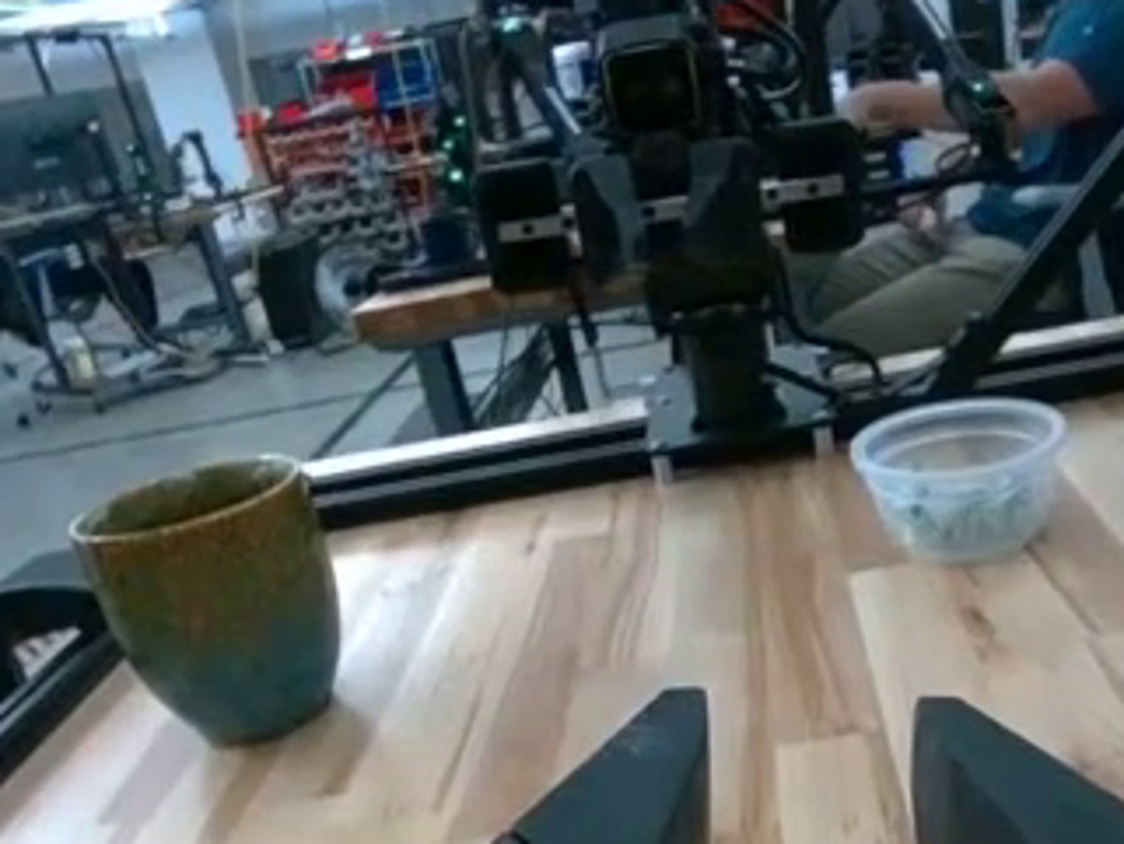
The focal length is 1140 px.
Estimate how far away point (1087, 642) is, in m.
0.47
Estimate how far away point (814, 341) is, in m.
0.78
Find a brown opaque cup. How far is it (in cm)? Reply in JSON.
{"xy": [215, 593], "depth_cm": 48.3}
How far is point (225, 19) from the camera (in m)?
4.76
